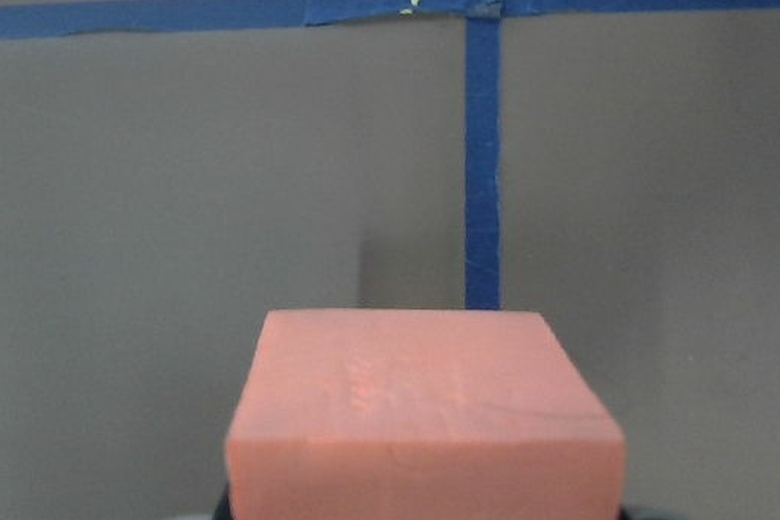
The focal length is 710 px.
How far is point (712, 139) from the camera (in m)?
0.20
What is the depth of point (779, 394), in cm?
20.0
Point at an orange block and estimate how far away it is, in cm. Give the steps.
Position in the image: (421, 442)
Edges: (226, 444), (623, 444)
Size in the image = 623 - 226 = 397 px
True size ≈ 5.9 cm
Distance = focal length × true size / size in the image = 710 × 5.9 / 397 = 10.6 cm
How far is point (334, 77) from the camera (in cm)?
20.5
